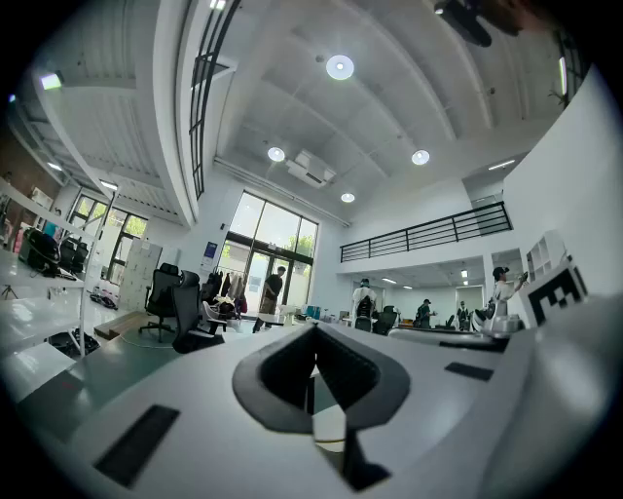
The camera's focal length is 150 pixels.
Q1. how far is the spot at pixel (235,294) from the spot at pixel (295,221) in real life
Roughly is fine.
A1. 3.7 m

Q2. how far is the spot at pixel (332,223) from the spot at pixel (335,251) in real life
Roughly is fine.
A2. 1.4 m

Q3. how far is the spot at pixel (193,326) from the spot at pixel (443,308) in real life
Roughly is fine.
A3. 8.4 m

Q4. Compute the depth of the spot at pixel (335,251) in camera coordinates. Roughly is fine.
A4. 6.6 m

